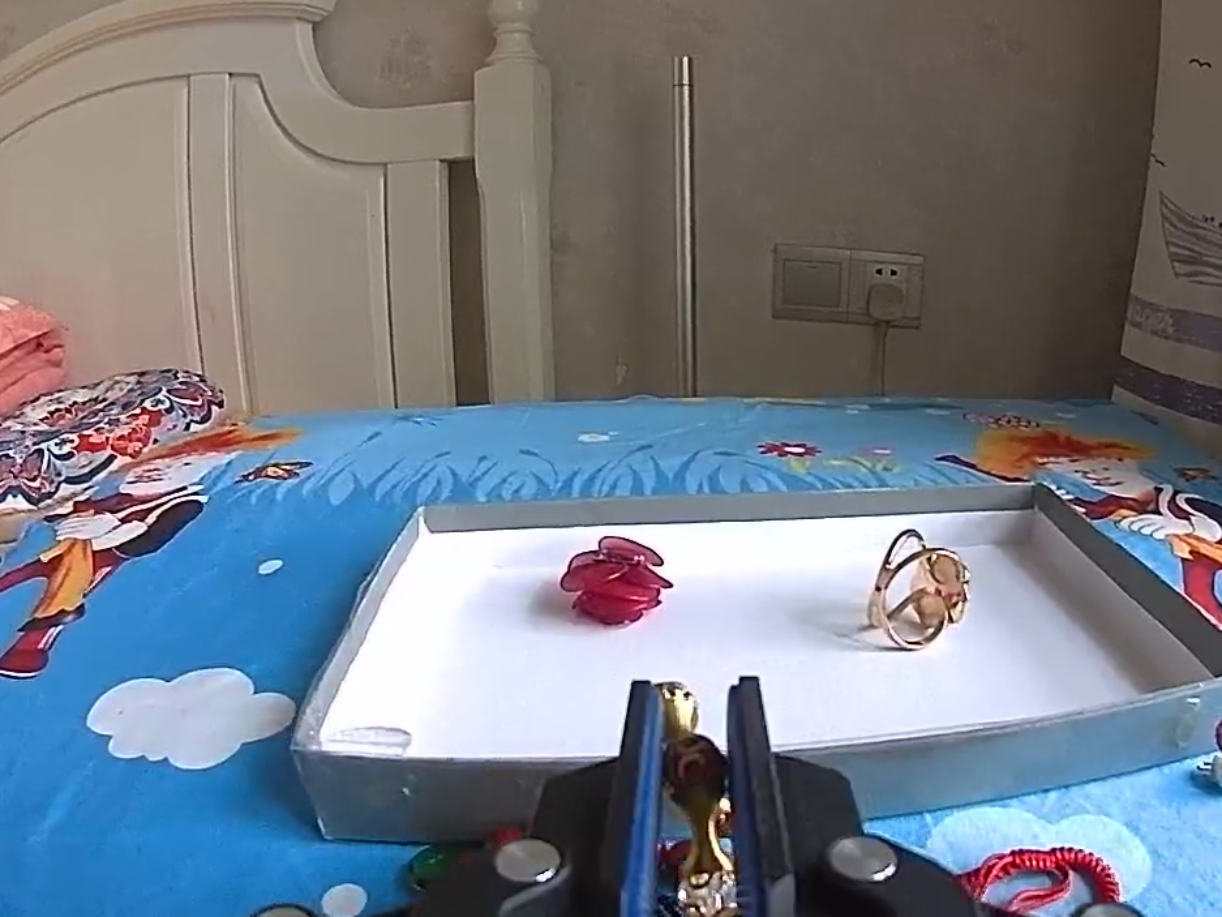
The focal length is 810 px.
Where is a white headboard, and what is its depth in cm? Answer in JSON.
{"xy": [166, 176], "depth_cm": 86.8}
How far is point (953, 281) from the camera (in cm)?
88.2
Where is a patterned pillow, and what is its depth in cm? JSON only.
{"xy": [43, 454], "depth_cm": 57.6}
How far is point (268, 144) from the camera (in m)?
0.846
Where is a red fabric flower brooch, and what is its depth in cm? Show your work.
Position in the image: (616, 583)
Opposite edges: (594, 549), (640, 616)
Size in pixels = sqrt((640 - 594)**2 + (616 - 549)**2) = 81 px
Physical size ~ 3.2 cm
Distance from the camera = focal length * physical size / size in pixels = 810 * 3.2 / 81 = 32.0 cm
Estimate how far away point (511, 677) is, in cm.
27.0
